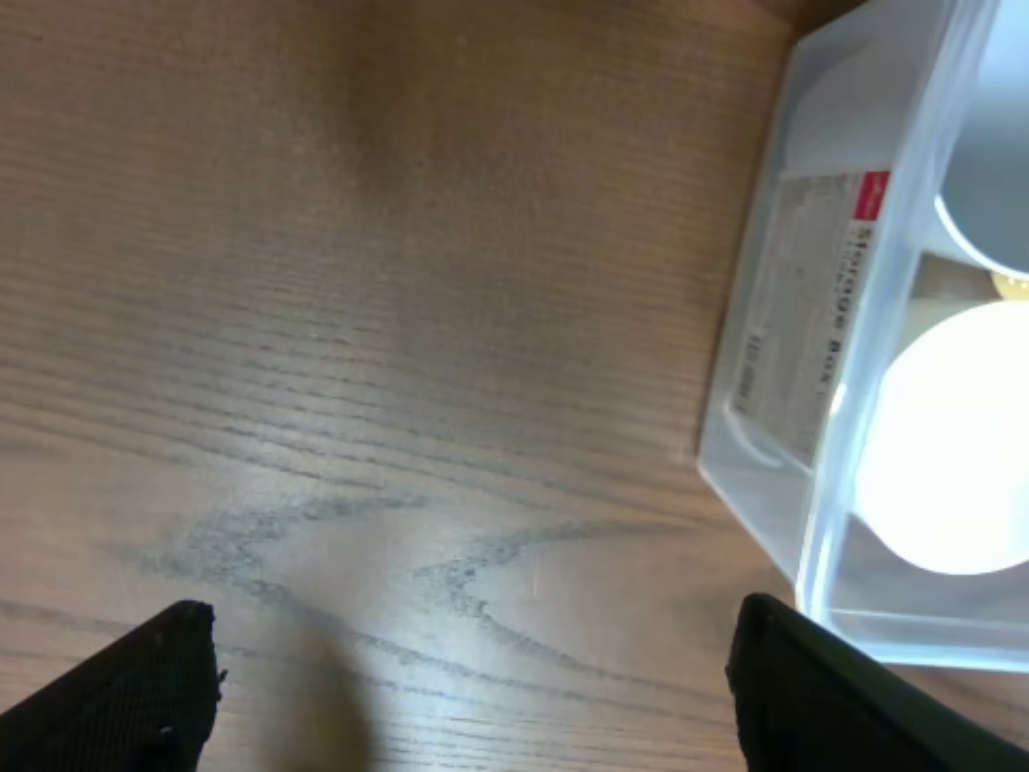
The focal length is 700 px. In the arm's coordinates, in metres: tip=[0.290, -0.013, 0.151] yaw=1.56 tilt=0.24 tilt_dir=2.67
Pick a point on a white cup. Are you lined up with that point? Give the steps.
White cup: pixel (1000, 427)
Going straight down, the gripper lands at: (407, 374)
Offset right in the picture ≈ 0.153 m
Offset up in the picture ≈ 0.004 m
Picture right, in the arm's axes = (cos(yaw), sin(yaw)) = (cos(1.56), sin(1.56)) = (0.011, 1.000)
Picture up, in the arm's axes = (-sin(yaw), cos(yaw)) = (-1.000, 0.011)
Move = offset right × picture right + offset up × picture up = 0.153 × (0.011, 1.000) + 0.004 × (-1.000, 0.011) = (-0.002, 0.153) m
Goal = tip + move = (0.290, -0.013) + (-0.002, 0.153) = (0.288, 0.140) m
Length of the move = √((-0.002)² + 0.153²) = 0.153 m
Lined up (within 0.02 m)? 0.153 ≥ 0.02, so no
